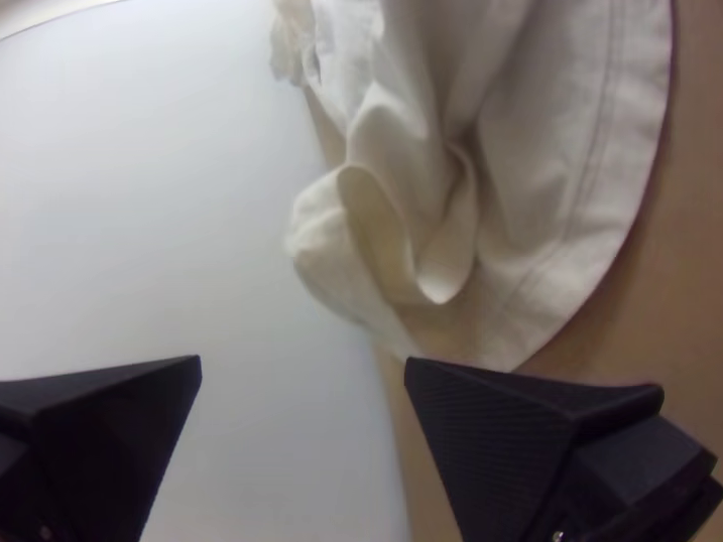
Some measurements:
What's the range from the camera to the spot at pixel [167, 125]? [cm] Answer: approx. 53.2 cm
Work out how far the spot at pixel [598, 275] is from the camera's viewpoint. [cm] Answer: approx. 11.0 cm
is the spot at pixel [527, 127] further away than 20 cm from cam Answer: no
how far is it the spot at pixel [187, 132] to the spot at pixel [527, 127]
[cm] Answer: approx. 58.9 cm
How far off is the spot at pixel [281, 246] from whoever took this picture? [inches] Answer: approx. 19.3 in
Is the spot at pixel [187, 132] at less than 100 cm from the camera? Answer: yes
